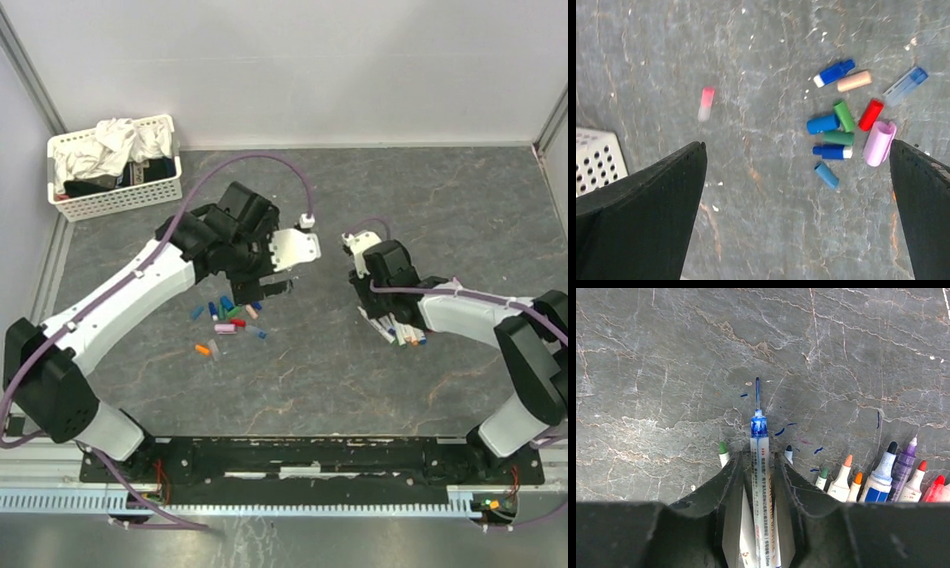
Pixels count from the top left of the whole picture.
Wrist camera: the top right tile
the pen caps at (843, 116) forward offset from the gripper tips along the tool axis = 105 mm
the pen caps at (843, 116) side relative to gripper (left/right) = right
